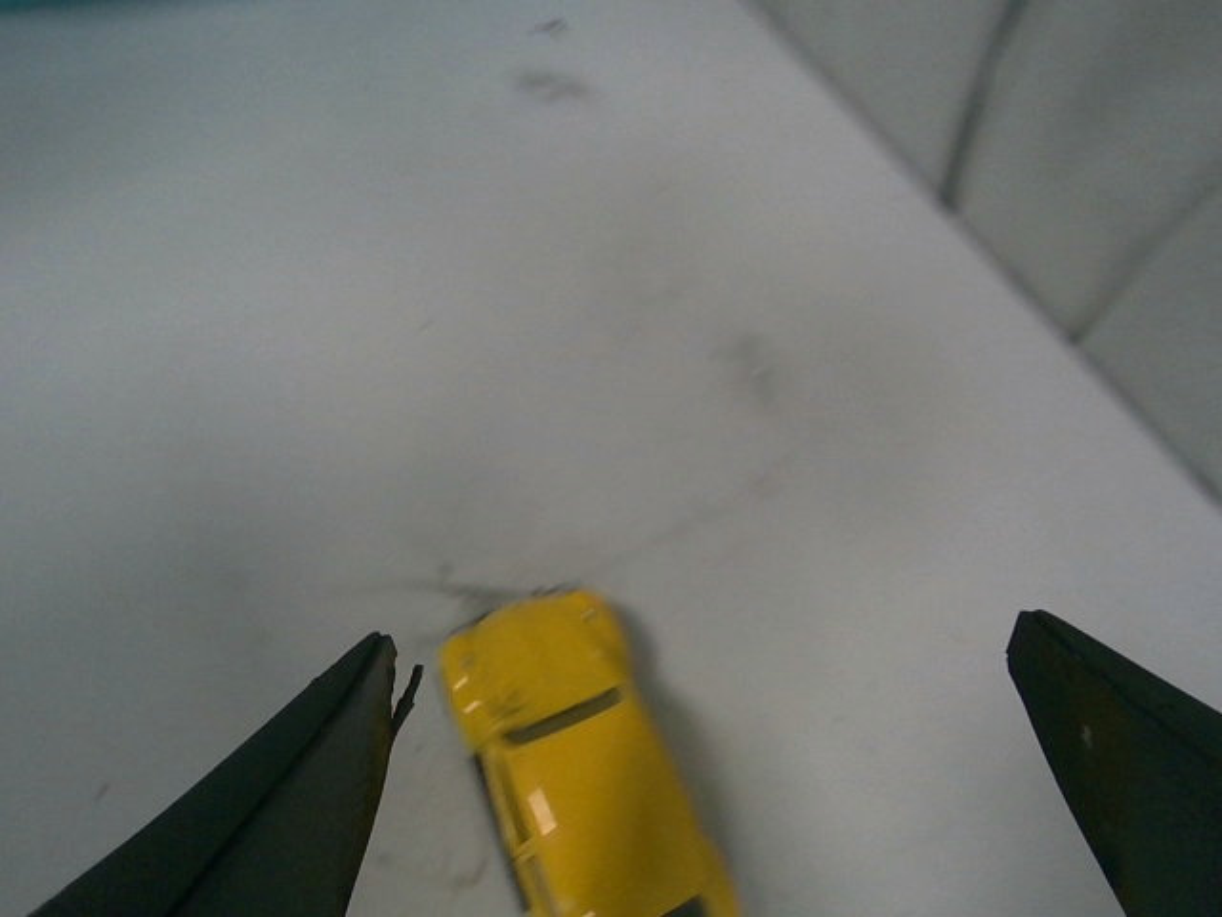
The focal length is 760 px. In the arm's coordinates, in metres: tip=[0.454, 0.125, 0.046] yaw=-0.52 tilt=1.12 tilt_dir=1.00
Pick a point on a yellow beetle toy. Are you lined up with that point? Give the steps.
Yellow beetle toy: at (571, 765)
Where the gripper would land if lowered vertically: (604, 772)
Error right in the picture ≈ -0.007 m
Error up in the picture ≈ 0.000 m
Picture right, in the arm's axes = (cos(yaw), sin(yaw)) = (cos(-0.52), sin(-0.52)) = (0.868, -0.497)
Picture up, in the arm's axes = (-sin(yaw), cos(yaw)) = (0.497, 0.868)
Move = error right * picture right + error up * picture up = -0.007 * (0.868, -0.497) + 0.000 * (0.497, 0.868) = (-0.006, 0.003) m
Goal = tip + move = (0.454, 0.125) + (-0.006, 0.003) = (0.448, 0.128) m
Length of the move = sqrt((-0.006)^2 + 0.003^2) = 0.007 m
Lined up (within 0.02 m)? 0.007 < 0.02, so yes
